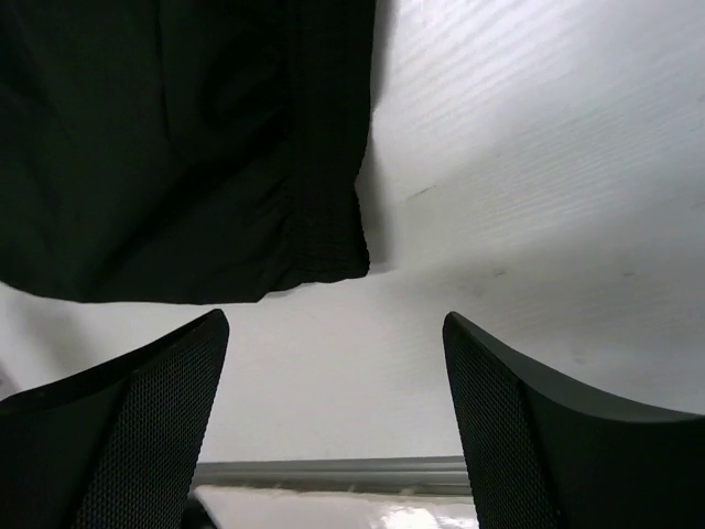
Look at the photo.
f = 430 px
### How big is the depth gap between the spot at column 549, row 67 and the spot at column 80, row 449? I need it in cm.
8.0

### What's the range from the camera to the spot at column 207, row 267? I need it in cm.
26.9

### closest to cam between the spot at column 595, row 250 and the spot at column 181, row 499?
spot at column 181, row 499

### From this vantage point, how far off is the spot at column 447, row 19? I need it in cm.
15.7

### What depth would a depth sensor at the camera report for the spot at column 575, row 116? I need it in cm.
15.1

### Distance, the spot at column 207, row 267 to the spot at column 80, row 449? I need it in cm.
20.9

